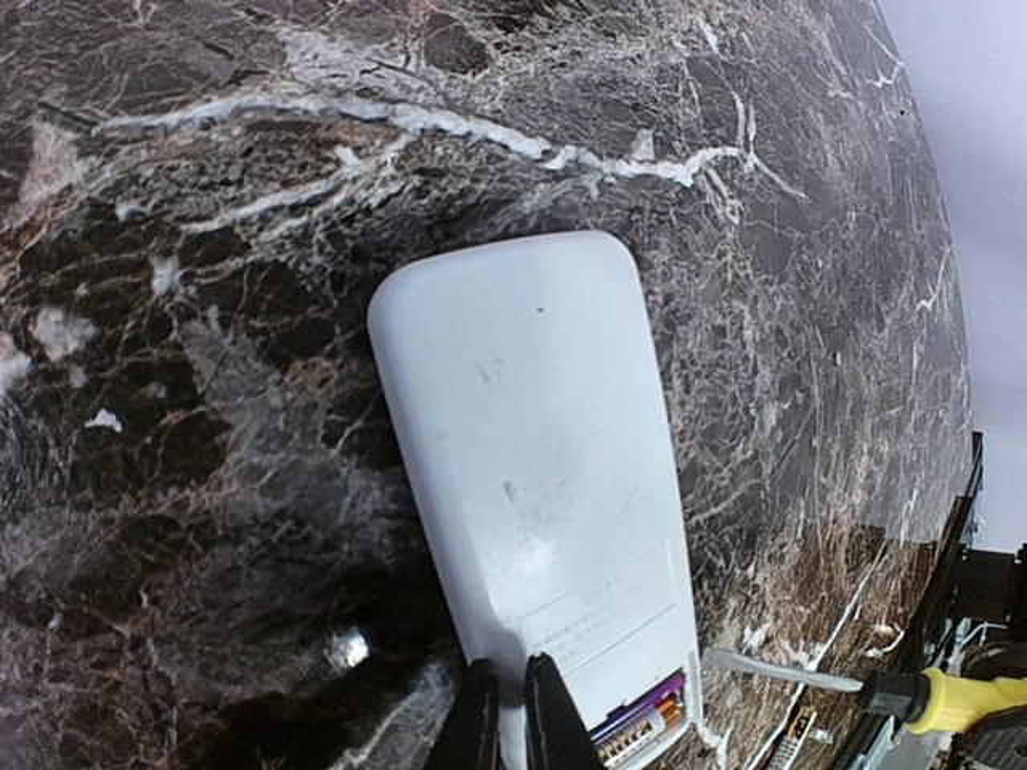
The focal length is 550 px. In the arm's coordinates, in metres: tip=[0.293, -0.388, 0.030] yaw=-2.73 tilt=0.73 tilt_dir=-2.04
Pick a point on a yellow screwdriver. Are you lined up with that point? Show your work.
Yellow screwdriver: pixel (928, 698)
Where the gripper would land, going straight down: (466, 646)
Gap right in the picture ≈ 0.094 m
Gap up in the picture ≈ -0.029 m
Picture right, in the arm's axes = (cos(yaw), sin(yaw)) = (cos(-2.73), sin(-2.73)) = (-0.916, -0.400)
Picture up, in the arm's axes = (-sin(yaw), cos(yaw)) = (0.400, -0.916)
Move = gap right × picture right + gap up × picture up = 0.094 × (-0.916, -0.400) + (-0.029) × (0.400, -0.916) = (-0.098, -0.011) m
Target = tip + move = (0.293, -0.388) + (-0.098, -0.011) = (0.195, -0.399) m
Length of the move = √((-0.098)² + (-0.011)²) = 0.099 m
Lined up (within 0.02 m)? 0.099 ≥ 0.02, so no
